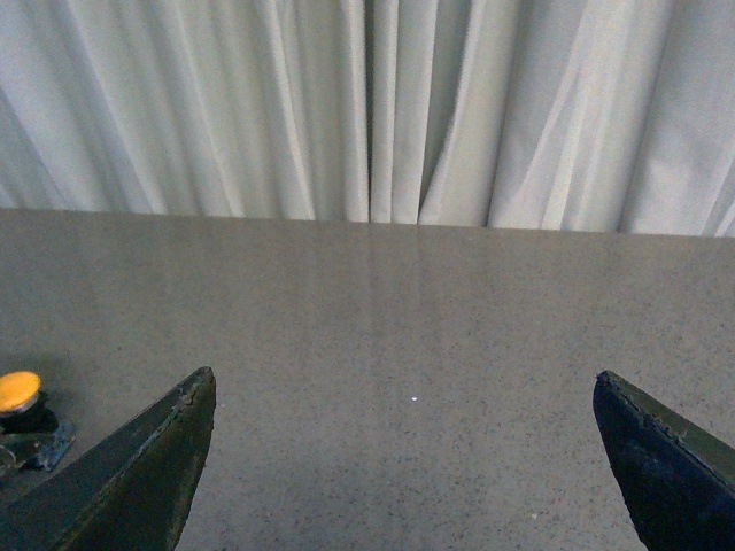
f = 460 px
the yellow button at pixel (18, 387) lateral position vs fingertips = Left 0.256 metres.
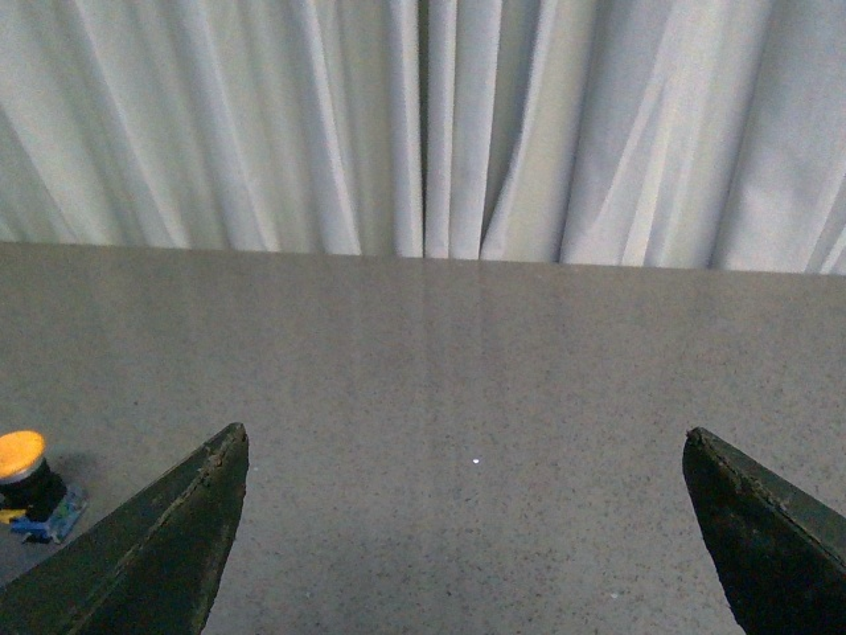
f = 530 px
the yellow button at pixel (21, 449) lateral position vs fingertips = Left 0.254 metres.
